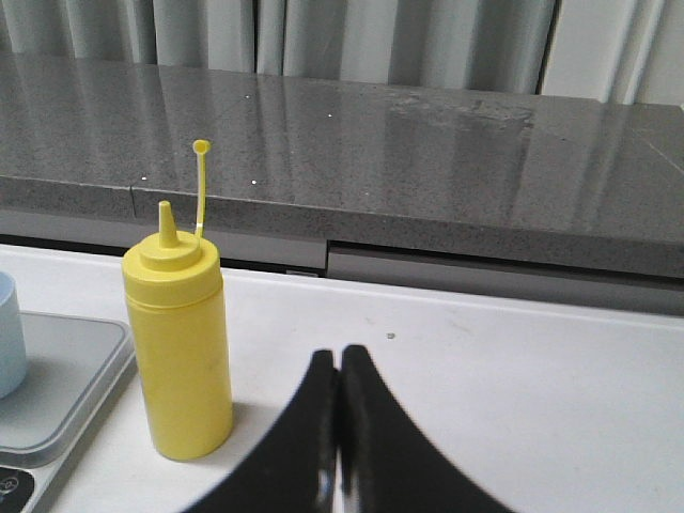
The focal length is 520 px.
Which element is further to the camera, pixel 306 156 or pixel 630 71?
pixel 630 71

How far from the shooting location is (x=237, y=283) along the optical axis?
0.60 m

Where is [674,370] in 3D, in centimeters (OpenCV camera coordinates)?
(32.2, 12.1, 50.9)

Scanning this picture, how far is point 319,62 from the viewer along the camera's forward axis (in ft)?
3.71

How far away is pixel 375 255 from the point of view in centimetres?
61.1

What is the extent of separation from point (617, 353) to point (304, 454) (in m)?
0.54

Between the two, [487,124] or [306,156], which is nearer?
[306,156]

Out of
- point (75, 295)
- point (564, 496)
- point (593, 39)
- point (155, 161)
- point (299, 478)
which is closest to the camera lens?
point (299, 478)

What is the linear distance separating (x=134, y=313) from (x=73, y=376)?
131mm

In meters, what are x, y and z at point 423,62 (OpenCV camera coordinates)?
(0.180, -0.384, 1.118)

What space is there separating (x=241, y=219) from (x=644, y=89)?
2.884 feet

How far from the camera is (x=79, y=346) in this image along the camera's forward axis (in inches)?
17.63

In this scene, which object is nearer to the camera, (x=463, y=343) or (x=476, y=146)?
(x=463, y=343)

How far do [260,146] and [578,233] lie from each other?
0.42 metres

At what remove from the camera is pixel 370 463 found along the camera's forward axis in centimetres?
7.2

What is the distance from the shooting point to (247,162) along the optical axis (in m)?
0.67

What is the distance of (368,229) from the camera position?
22.56 inches

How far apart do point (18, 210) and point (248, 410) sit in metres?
0.40

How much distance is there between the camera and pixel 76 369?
0.42 m

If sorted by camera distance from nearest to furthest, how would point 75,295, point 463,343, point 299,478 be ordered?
point 299,478 → point 463,343 → point 75,295

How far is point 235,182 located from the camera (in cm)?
61.6

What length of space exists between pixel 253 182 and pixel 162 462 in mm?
326

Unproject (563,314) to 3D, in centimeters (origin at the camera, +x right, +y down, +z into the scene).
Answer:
(24.6, 7.7, 57.9)
